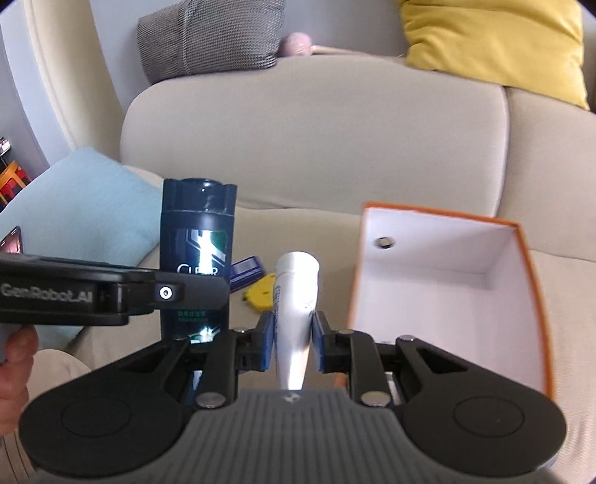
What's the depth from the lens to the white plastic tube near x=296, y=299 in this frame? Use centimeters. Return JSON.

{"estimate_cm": 12.9}

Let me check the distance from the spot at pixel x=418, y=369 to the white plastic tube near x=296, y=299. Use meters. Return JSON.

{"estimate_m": 0.072}

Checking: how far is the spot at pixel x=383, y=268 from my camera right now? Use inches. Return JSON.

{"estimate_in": 16.0}

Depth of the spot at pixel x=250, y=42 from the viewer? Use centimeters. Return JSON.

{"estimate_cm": 43.2}

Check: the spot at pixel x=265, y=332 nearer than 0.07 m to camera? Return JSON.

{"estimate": false}

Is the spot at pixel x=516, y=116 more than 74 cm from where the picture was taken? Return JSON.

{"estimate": false}

